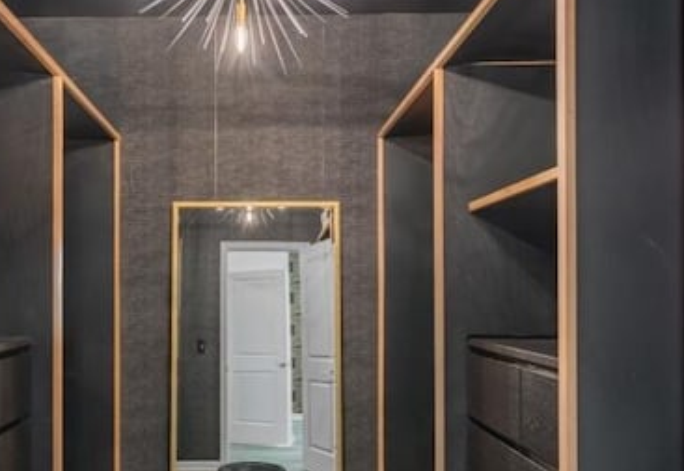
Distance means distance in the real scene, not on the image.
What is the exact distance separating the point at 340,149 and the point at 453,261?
4.54 ft

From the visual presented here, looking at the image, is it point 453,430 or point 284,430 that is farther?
point 284,430

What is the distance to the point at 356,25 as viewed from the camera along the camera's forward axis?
341 centimetres

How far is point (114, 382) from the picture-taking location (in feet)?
10.1

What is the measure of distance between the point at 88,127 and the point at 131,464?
1.66m

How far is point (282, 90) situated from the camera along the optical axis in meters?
3.35

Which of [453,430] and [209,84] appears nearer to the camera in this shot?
[453,430]

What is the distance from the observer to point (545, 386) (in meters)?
1.44

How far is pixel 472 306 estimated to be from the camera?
2.11 m

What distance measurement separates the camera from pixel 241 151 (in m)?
3.31

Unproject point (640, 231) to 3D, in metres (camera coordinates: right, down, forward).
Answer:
(0.51, 0.00, 1.24)

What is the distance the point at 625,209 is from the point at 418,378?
1.87 meters

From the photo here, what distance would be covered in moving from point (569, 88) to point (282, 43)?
90.7 inches

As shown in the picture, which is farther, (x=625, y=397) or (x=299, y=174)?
(x=299, y=174)

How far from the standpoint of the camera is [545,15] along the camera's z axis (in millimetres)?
1743

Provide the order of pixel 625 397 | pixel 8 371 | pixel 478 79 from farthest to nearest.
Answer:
1. pixel 478 79
2. pixel 8 371
3. pixel 625 397

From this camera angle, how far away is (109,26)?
330cm

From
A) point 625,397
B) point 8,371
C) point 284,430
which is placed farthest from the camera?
point 284,430

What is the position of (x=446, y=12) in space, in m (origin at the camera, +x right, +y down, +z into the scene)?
(0.49, -1.08, 3.43)

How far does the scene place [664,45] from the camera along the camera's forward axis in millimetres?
1243

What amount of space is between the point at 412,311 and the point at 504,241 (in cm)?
91

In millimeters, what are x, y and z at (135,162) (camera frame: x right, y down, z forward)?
(-1045, -368, 3244)

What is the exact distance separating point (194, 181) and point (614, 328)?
241 cm
